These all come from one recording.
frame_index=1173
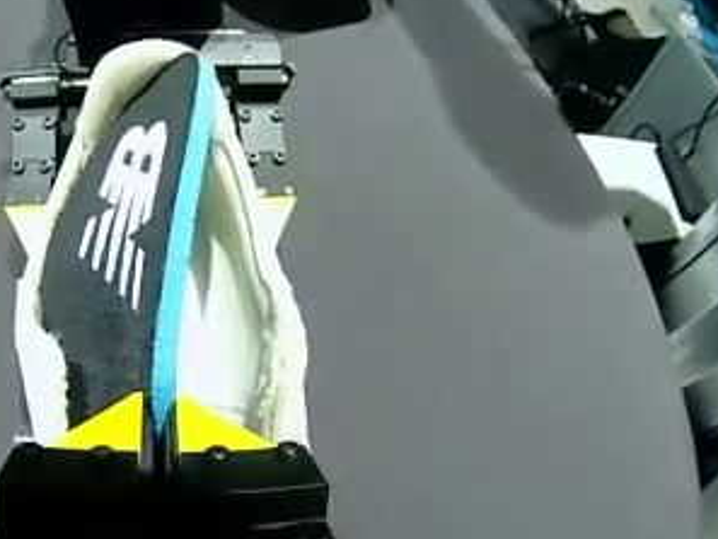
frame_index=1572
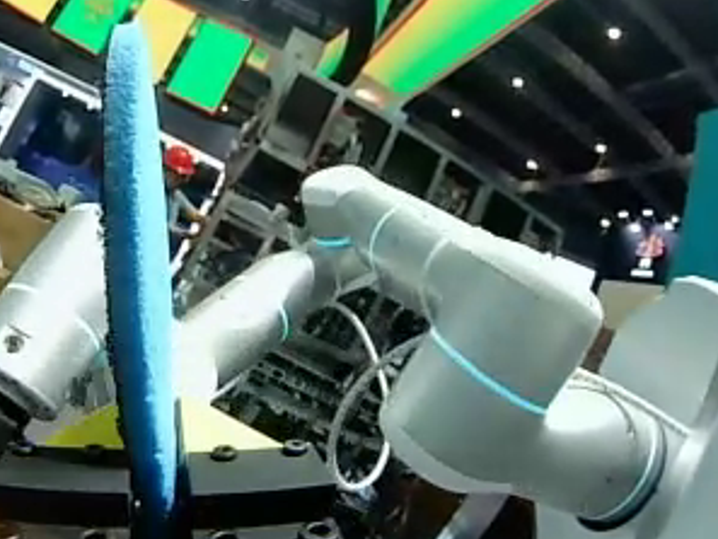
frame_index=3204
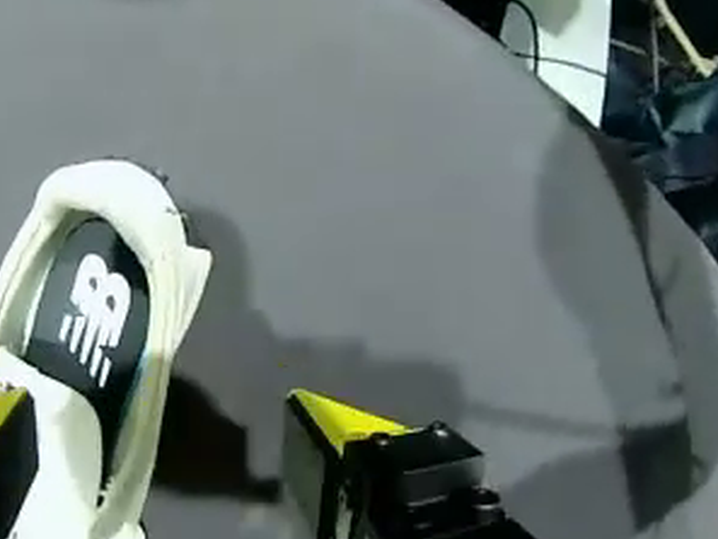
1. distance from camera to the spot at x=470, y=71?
Approximately 361 millimeters.
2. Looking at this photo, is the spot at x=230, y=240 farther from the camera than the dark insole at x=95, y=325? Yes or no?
Yes
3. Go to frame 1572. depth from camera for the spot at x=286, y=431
The spot at x=286, y=431 sits about 2397 millimeters away.
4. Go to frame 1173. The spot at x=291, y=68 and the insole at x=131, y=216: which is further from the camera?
That's the spot at x=291, y=68.
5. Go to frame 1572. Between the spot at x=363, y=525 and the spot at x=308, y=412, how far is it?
That's roughly 947 millimeters.
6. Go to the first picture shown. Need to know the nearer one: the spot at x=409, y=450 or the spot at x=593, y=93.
The nearer one is the spot at x=409, y=450.
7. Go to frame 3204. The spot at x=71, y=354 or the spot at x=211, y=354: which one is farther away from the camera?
I think the spot at x=211, y=354.
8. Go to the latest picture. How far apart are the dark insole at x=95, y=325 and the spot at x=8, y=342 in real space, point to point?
Somewhere around 43 millimeters.
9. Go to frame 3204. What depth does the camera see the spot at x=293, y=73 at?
I'd say 310 millimeters.
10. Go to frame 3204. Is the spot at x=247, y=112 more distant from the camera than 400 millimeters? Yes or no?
No
